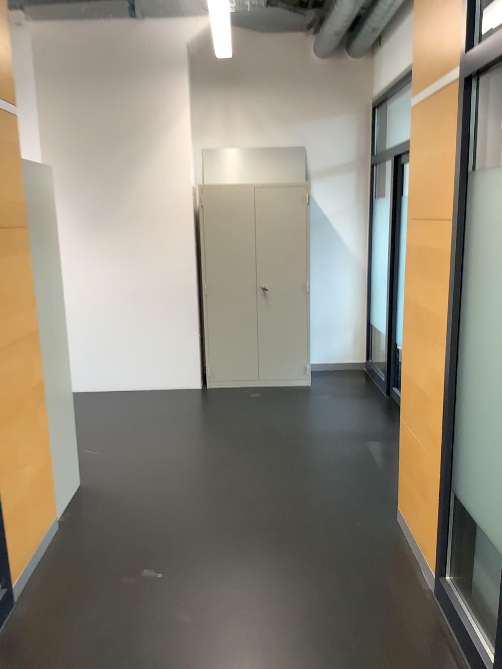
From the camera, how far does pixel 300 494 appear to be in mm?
3246

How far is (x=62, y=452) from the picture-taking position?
10.1ft

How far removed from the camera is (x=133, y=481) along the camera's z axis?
136 inches

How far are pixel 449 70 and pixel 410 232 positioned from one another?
699 mm

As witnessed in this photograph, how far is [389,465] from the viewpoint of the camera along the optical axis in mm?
3566

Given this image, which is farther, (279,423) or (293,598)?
(279,423)

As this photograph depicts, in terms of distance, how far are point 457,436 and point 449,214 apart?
860mm

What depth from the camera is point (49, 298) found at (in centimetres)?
296

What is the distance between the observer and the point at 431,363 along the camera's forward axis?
7.95ft

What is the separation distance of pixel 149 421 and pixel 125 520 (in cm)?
152

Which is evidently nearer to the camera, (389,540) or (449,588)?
(449,588)

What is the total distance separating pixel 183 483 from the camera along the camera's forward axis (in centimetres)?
340

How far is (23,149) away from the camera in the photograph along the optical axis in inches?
101

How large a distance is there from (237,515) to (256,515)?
3.9 inches

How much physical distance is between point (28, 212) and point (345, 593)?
227cm

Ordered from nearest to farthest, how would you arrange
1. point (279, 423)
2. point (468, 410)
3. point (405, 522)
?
point (468, 410) → point (405, 522) → point (279, 423)

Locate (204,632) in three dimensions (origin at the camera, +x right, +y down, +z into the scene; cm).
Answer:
(-18, 120, 219)

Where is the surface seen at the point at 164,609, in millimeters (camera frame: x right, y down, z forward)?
(-355, 1175, 2324)

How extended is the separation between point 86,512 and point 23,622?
0.83 m

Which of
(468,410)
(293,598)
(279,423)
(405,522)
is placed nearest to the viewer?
(468,410)

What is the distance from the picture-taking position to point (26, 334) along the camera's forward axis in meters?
2.51

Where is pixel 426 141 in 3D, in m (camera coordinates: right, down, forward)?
(0.74, -0.78, 2.35)
